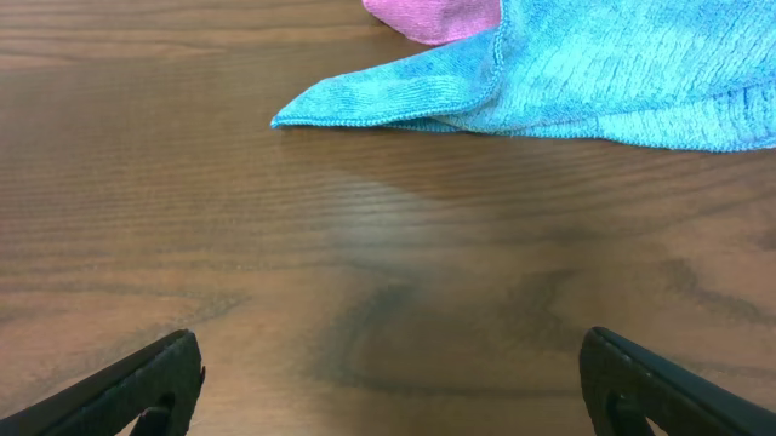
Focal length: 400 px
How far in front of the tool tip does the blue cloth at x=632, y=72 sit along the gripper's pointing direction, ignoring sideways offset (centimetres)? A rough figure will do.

17

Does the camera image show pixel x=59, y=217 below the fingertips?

no

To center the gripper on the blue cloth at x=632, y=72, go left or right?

right

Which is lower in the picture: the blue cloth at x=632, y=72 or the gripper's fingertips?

the gripper's fingertips

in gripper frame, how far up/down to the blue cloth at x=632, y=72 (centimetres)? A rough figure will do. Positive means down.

-5

